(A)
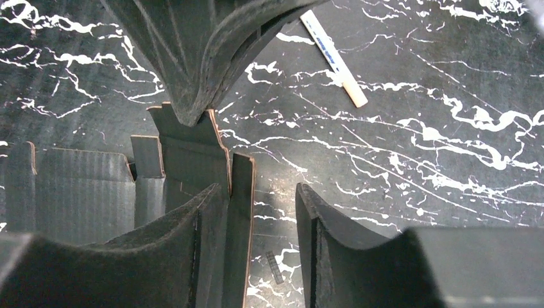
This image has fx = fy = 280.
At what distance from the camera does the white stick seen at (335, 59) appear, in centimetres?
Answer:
27.8 centimeters.
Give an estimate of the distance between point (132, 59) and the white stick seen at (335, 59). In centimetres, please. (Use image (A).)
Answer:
20.2 centimeters.
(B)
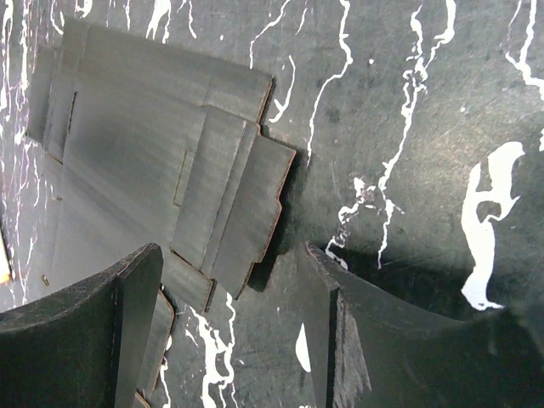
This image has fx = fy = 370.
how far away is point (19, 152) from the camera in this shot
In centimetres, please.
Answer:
31.0 centimeters.
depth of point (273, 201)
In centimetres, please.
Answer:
15.9 centimeters.
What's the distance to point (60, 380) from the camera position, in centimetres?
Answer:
6.5 centimeters.
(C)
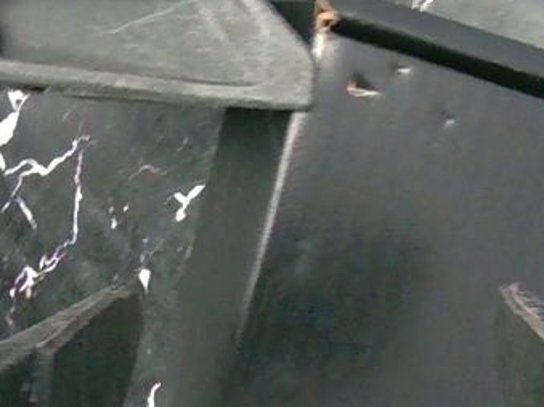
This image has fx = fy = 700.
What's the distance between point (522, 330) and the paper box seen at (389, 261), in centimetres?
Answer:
5.0 centimeters.
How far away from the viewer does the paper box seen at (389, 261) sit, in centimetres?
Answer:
17.1 centimeters.
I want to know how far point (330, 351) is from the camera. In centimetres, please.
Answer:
17.0 centimeters.
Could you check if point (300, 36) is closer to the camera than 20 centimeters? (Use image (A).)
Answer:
Nope.
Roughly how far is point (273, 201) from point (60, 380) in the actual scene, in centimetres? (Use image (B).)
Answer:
10.8 centimeters.
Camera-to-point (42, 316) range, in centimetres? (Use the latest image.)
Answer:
29.6 centimeters.
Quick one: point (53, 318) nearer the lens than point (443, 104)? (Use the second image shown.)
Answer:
Yep.
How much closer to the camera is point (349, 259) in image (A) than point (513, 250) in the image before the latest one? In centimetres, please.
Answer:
6.1 centimeters.
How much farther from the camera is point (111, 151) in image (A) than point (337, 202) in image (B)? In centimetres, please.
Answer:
11.6 centimeters.
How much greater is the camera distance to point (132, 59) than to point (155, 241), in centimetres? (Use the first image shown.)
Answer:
20.2 centimeters.
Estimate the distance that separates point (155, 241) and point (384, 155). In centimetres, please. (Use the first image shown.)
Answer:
25.0 centimeters.
